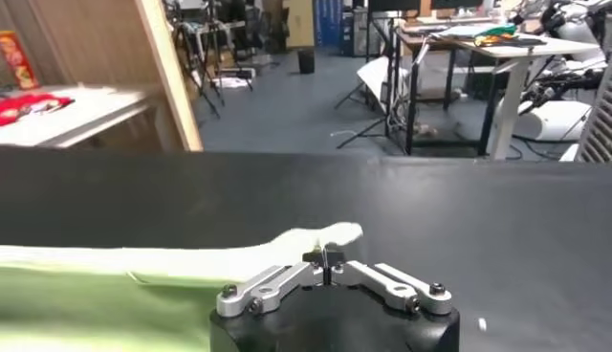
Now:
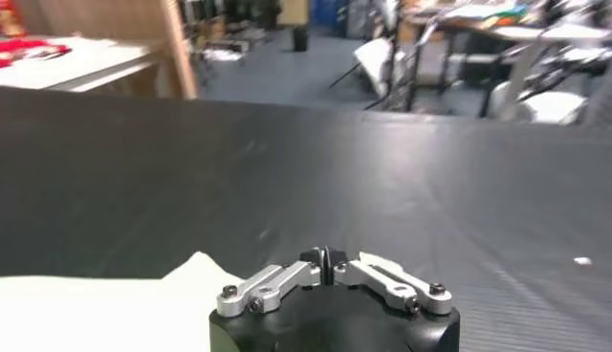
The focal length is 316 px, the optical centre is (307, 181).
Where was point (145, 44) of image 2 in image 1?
[142, 89]
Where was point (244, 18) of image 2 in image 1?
[251, 45]
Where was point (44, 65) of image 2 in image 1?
[47, 118]
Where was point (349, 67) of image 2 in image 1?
[354, 86]
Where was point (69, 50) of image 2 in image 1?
[71, 101]
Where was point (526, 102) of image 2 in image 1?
[531, 113]
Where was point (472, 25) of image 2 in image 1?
[466, 42]
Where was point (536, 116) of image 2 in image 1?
[546, 124]
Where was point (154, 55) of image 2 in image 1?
[150, 99]
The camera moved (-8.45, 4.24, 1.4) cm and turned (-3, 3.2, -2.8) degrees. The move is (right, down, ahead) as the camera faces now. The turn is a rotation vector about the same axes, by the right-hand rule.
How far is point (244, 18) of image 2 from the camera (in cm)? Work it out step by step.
Same point in image 1: (251, 45)
Lens distortion: small
With the camera's turn undone = (251, 45) rotated by (3, -3.2, 2.8) degrees = (238, 20)
Disparity in x = 238 - 244 = -6 px, too small to triangulate
Estimated depth ≈ 593.8 cm
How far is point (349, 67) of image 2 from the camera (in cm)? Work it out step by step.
Same point in image 1: (354, 86)
Lens distortion: small
With the camera's turn undone = (354, 86) rotated by (3, -3.2, 2.8) degrees = (342, 70)
Disparity in x = 342 - 349 = -7 px, too small to triangulate
Estimated depth ≈ 406.2 cm
